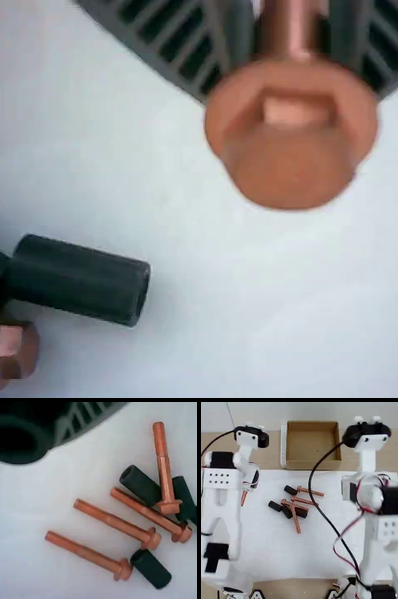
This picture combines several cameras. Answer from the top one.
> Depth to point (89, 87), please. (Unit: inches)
Roughly 9.6 in.
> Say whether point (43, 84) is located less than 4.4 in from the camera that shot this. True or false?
False.
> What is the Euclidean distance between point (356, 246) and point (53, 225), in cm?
Roughly 21.1 cm.
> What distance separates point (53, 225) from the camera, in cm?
Roughly 26.7 cm.
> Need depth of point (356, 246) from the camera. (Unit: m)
Roughly 0.255 m.
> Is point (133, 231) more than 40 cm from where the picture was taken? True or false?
False.
